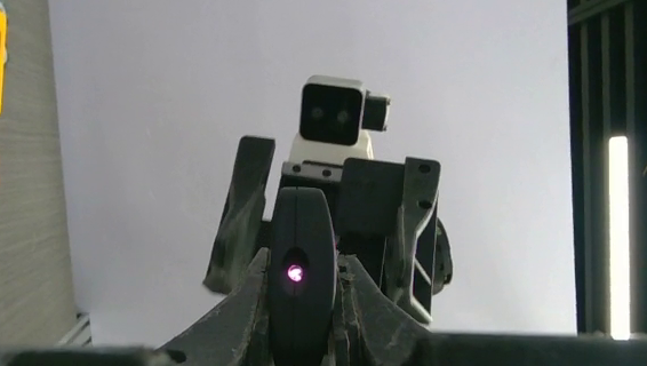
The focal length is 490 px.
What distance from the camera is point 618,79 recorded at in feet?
7.787

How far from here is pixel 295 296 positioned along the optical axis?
0.098m

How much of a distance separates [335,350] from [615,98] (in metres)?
2.718

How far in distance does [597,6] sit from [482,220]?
6.530 ft

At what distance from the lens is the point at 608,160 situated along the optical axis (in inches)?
96.43

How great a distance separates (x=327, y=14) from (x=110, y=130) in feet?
1.378

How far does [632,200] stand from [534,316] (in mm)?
1662

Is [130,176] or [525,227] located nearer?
[130,176]

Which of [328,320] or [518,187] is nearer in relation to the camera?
[328,320]

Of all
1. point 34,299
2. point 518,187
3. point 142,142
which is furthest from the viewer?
point 518,187

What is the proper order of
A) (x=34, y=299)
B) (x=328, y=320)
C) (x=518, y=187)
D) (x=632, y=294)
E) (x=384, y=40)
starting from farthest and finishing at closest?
(x=632, y=294), (x=518, y=187), (x=384, y=40), (x=34, y=299), (x=328, y=320)

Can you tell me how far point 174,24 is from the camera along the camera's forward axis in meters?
0.828

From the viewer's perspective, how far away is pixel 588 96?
2572mm

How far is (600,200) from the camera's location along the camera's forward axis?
8.332 feet

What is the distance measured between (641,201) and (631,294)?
0.444 m

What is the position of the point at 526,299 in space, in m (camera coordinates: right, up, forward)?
(0.397, -0.228, 0.962)

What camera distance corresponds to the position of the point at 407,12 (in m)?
0.890

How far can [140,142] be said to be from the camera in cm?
82.7

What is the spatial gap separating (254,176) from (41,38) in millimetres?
609

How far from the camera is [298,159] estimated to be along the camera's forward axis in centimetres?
33.7

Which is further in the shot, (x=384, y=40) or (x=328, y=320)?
(x=384, y=40)

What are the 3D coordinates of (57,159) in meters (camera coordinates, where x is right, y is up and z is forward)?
(-0.409, 0.036, 0.754)

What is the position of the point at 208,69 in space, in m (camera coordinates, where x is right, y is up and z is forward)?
(-0.196, 0.193, 0.841)
